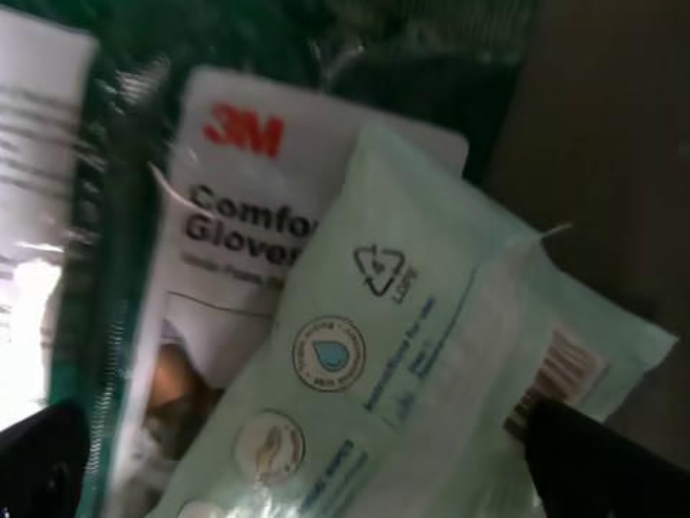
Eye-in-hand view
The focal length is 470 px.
**Operator question: is the packet @ [408, 314] on the right of the gripper?
(a) Yes (b) No**
(a)

**From where this photo was taken, how far away is the packet @ [408, 314]?
(a) 9.2 cm (b) 15.2 cm**
(a)

